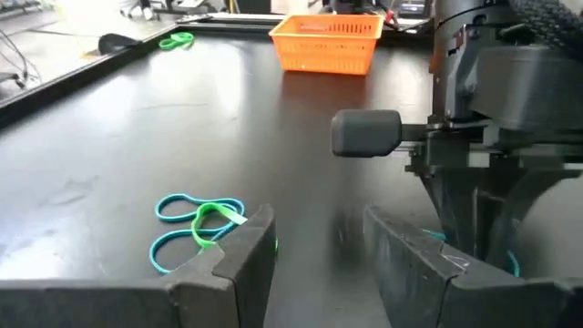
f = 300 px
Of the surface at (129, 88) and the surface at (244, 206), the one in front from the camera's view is the surface at (244, 206).
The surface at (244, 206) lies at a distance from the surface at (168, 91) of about 27 cm.
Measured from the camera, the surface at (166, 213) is 24 cm away.
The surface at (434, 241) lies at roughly 8 cm from the camera.
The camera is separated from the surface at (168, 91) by 42 cm.
